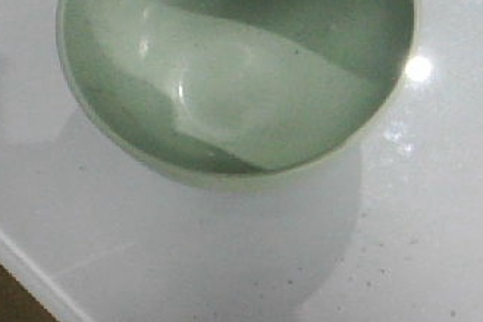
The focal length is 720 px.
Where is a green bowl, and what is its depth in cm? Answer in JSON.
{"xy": [231, 43], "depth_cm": 31.8}
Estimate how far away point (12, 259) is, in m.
0.310
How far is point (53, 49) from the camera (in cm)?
33.7
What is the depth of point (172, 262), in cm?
30.5
